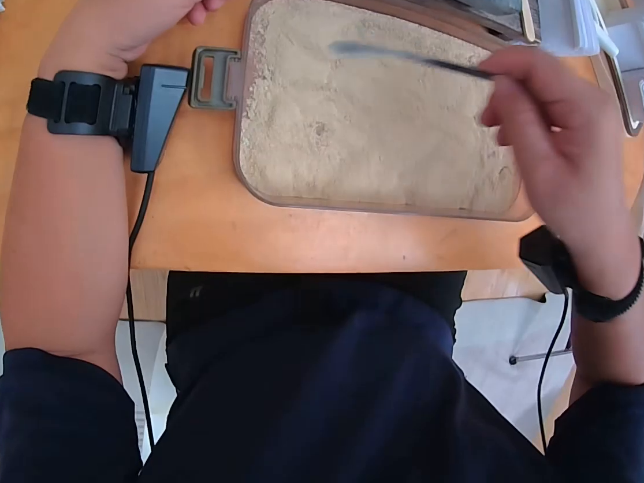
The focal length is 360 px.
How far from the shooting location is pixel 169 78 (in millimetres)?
182

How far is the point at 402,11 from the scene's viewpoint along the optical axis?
0.239 m

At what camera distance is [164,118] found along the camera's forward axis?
0.193m

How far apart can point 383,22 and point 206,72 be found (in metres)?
0.148

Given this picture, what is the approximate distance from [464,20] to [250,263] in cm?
28.2

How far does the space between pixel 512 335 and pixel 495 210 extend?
4.365 feet

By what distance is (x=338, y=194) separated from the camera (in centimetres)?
26.7

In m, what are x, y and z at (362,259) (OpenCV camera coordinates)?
(0.035, 0.016, 0.304)

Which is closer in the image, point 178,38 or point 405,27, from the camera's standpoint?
point 178,38

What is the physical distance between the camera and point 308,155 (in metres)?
0.257

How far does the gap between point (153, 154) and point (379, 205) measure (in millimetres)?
173

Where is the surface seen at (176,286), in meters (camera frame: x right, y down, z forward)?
(-0.172, 0.054, 0.397)

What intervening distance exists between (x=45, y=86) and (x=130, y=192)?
105 millimetres

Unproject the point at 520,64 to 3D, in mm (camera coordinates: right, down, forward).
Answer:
(104, -87, 144)

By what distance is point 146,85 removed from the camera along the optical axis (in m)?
0.176

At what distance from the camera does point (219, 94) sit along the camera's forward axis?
200 millimetres

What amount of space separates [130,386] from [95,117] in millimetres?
264

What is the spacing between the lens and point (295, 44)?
0.229m

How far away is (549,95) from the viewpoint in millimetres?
137
